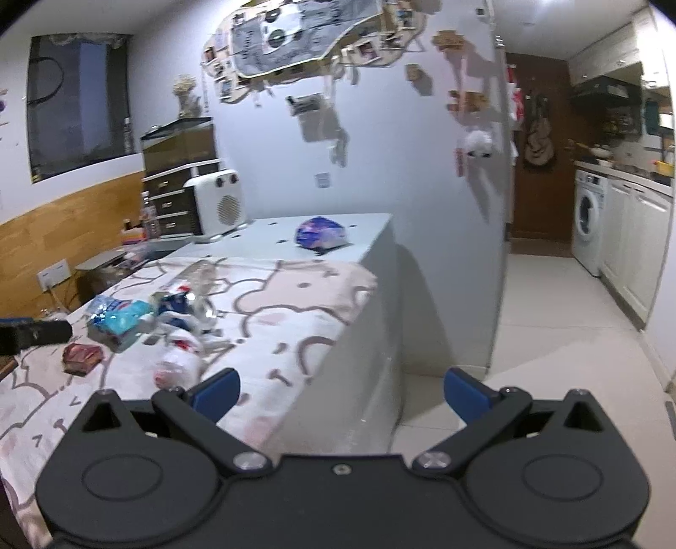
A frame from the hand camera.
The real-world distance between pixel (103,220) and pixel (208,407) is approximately 1590 mm.
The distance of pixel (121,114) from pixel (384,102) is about 1437 mm.
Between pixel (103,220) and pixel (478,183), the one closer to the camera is pixel (478,183).
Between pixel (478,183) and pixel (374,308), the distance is 604 mm.
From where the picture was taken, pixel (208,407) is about 101 mm away.
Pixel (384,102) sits 936 mm from the camera.
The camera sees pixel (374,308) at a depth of 747 mm.
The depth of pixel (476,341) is 1244 mm.
